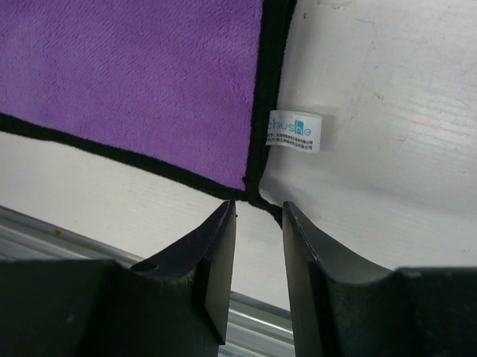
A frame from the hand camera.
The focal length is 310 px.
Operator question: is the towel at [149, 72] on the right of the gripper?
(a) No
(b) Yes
(a)
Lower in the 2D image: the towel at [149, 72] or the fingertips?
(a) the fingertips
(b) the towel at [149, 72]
(a)
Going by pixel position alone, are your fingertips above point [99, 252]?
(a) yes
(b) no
(a)
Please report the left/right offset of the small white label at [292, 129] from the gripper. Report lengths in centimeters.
Right by 1.8 centimeters.
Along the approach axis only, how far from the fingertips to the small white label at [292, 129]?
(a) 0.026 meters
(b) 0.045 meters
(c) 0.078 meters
(b)
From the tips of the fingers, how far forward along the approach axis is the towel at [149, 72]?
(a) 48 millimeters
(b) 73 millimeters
(b)
